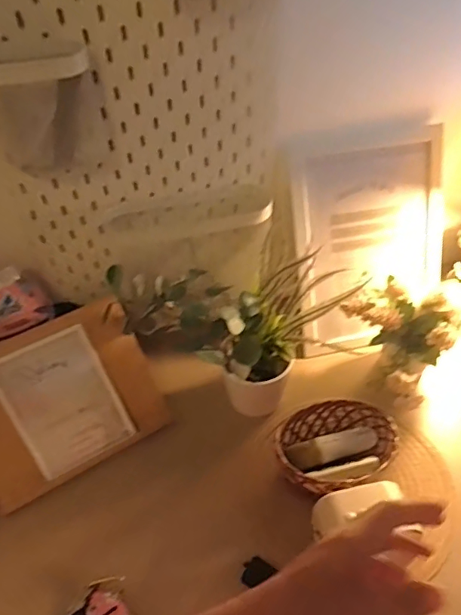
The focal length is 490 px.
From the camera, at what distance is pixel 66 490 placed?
0.650m

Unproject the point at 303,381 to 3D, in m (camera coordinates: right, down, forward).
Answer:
(0.116, 0.119, 0.761)

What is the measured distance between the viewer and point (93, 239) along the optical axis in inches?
28.44

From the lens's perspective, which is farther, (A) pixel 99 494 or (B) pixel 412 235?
(B) pixel 412 235

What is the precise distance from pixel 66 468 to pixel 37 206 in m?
0.347

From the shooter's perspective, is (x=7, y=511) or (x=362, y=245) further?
(x=362, y=245)

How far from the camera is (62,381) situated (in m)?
0.662

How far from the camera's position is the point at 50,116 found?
0.580 metres

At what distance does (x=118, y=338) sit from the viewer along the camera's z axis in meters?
0.679

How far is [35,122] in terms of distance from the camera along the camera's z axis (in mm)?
579

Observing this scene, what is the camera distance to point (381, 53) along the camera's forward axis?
2.136ft

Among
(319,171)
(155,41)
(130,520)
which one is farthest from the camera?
(319,171)

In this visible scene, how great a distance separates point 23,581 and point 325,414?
0.433m

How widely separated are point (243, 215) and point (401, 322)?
281 mm

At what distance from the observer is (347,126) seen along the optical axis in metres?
0.694

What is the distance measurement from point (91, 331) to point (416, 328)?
0.444m

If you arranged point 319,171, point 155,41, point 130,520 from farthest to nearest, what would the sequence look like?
point 319,171 > point 130,520 > point 155,41

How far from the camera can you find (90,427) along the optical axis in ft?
2.216

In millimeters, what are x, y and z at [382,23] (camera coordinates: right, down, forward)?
(185, -339, 630)

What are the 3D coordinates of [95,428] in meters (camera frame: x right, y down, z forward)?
(-0.187, 0.170, 0.678)

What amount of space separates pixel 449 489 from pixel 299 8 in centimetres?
61.2

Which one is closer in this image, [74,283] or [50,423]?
[50,423]

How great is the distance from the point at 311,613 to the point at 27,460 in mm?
475
